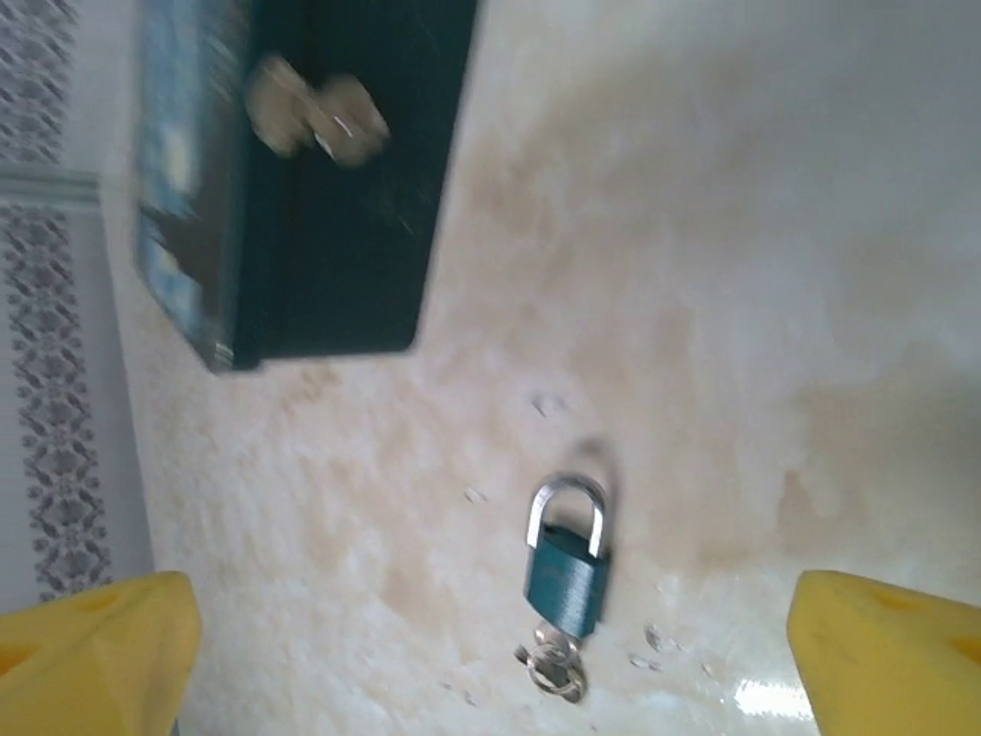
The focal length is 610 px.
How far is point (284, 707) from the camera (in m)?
0.38
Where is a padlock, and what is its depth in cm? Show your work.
Location: (567, 563)
Opposite edges: (563, 630), (571, 474)
Apparent span = √((571 - 563)² + (630 - 474)²) = 156 px
Real span ≈ 4.5 cm
Depth = focal length · real span / apparent span = 610 · 4.5 / 156 = 17.6 cm
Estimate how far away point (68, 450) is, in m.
0.71
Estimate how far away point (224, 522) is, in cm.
45.4
